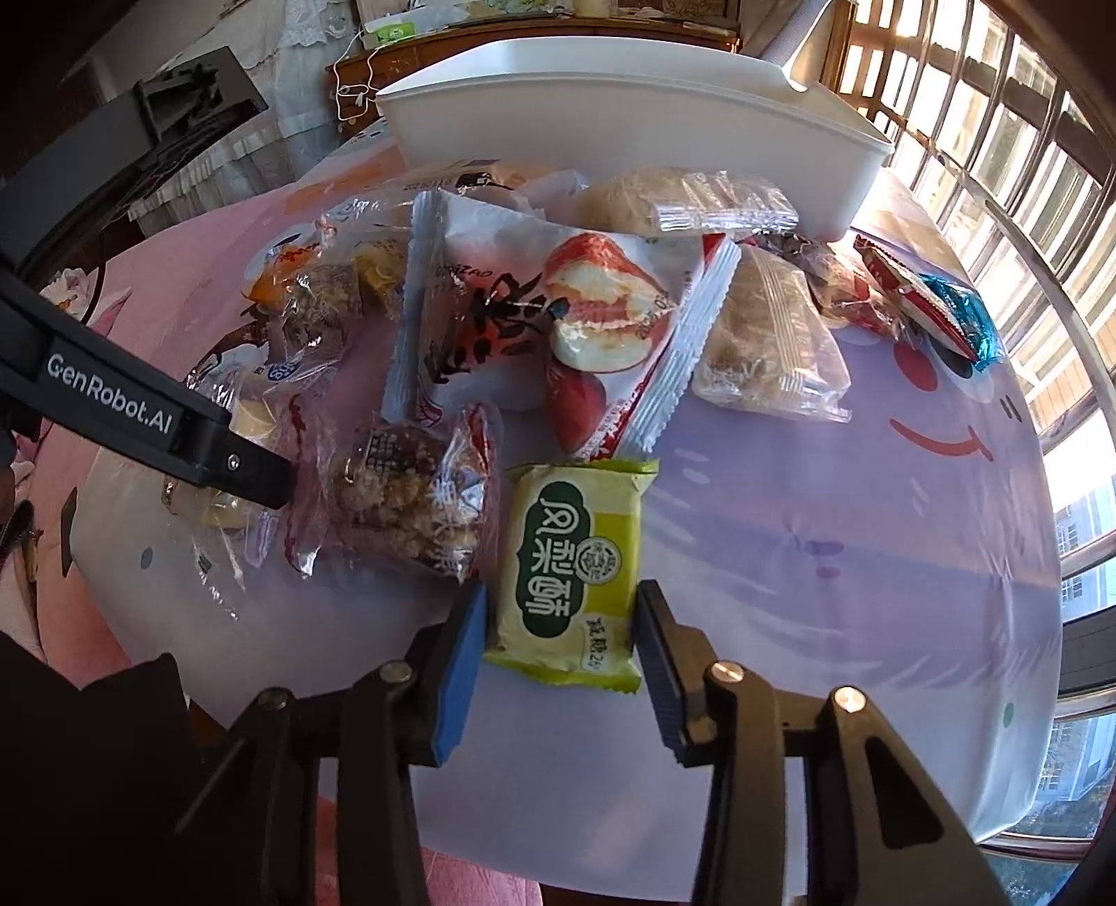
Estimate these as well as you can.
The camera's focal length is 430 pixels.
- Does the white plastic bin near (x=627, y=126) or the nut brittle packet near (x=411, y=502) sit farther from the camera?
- The white plastic bin.
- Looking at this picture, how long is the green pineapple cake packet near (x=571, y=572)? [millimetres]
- 65 mm.
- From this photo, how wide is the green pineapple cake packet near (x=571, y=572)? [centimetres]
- 3.9 cm.
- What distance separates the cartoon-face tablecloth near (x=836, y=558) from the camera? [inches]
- 5.0 in.
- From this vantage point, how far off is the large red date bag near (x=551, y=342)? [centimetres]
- 10.2 cm.
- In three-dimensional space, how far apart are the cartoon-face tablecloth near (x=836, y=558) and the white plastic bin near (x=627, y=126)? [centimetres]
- 22.9 cm.
